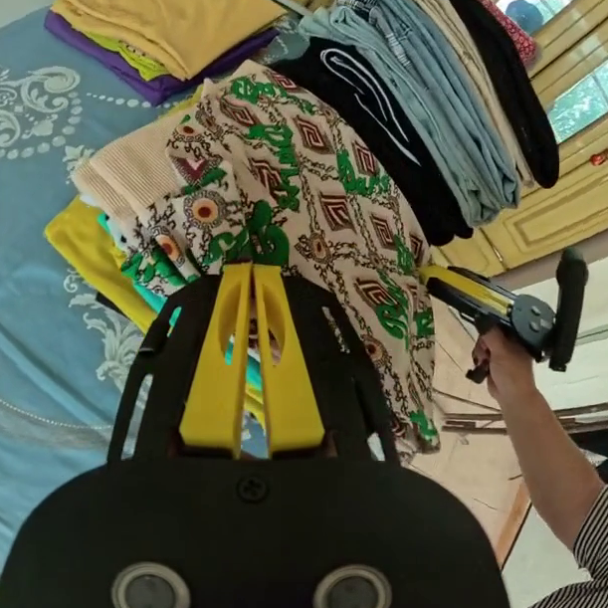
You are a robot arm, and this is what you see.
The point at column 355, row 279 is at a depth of 10.8 in.
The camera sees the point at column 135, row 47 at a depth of 12.5 in.
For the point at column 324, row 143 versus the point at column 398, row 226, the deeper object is the point at column 398, row 226.
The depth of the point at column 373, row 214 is 13.2 in.
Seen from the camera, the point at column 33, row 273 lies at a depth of 9.8 in.
